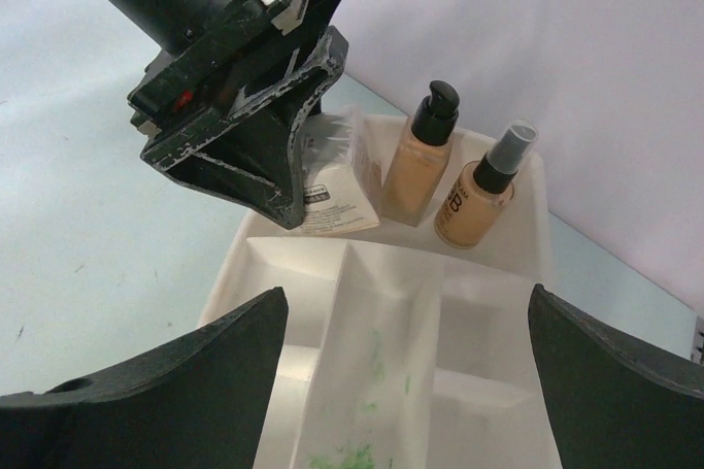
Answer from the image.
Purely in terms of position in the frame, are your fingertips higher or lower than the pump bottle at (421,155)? The fingertips are lower in the frame.
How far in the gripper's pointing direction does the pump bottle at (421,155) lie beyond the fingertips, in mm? About 125 mm, forward only.
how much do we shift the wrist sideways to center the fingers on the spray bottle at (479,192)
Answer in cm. Around 4.4 cm to the right.
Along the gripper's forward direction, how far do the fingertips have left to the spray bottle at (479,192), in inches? 4.6 in more.
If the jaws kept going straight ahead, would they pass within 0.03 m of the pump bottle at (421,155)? No.
